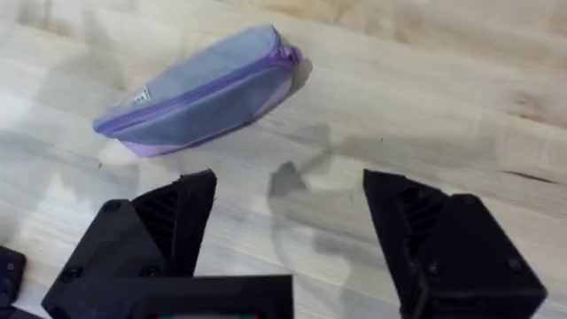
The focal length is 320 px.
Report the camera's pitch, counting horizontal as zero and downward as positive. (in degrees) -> 81
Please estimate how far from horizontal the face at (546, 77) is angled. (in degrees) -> 0
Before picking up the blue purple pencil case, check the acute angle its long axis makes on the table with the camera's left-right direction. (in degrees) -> 30
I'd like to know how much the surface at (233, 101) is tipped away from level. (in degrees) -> 70
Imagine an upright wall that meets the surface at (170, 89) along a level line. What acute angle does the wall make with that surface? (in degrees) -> 64
